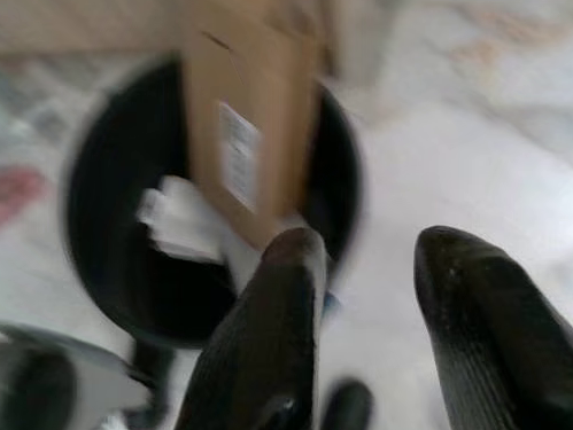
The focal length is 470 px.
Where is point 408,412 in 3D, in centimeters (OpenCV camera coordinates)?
(16.5, 26.7, 63.1)

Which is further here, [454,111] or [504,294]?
[454,111]

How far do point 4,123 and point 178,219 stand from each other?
49.9cm

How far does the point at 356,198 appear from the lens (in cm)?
41.9

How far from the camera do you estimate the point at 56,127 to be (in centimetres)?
82.8

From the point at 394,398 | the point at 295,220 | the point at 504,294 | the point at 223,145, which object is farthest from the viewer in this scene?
the point at 394,398

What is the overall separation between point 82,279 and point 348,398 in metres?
0.364

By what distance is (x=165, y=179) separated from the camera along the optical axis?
58.4 cm

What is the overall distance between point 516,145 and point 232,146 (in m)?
0.443

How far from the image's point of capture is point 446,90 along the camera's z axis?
671mm

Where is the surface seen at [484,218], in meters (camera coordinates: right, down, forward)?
(0.277, 0.005, 0.647)

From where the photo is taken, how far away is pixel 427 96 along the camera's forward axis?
2.213ft

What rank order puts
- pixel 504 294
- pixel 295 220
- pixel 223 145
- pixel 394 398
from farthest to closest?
pixel 394 398 > pixel 295 220 > pixel 223 145 > pixel 504 294

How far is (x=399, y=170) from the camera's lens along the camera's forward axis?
67.1 cm

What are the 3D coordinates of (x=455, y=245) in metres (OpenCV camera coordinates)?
(0.030, 0.005, 0.082)

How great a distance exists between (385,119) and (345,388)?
0.382 meters

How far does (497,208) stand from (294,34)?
428 millimetres

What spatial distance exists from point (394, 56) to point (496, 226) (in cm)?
29.0

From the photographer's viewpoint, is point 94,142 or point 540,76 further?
point 540,76

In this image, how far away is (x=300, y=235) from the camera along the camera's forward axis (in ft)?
0.303

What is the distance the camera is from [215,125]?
0.412 metres

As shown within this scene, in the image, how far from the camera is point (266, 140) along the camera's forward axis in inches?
15.20

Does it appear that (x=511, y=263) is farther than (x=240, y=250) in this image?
No
